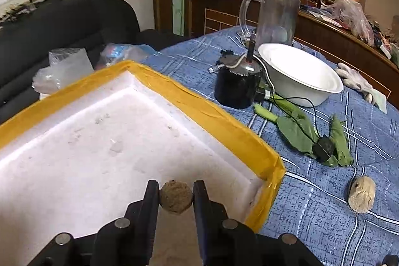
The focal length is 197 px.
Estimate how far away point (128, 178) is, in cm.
17.5
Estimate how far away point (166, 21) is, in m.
1.148
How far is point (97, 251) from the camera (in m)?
0.059
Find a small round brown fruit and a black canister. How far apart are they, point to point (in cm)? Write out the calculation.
Small round brown fruit: at (176, 198), depth ≈ 11.4 cm
Black canister: at (236, 85), depth ≈ 22.1 cm
Difference across the image ≈ 12.2 cm
Depth difference = 22.1 − 11.4 = 10.7 cm
Distance = √(difference across the image² + depth difference²) = √(12.2² + 10.7²) = 16.2 cm
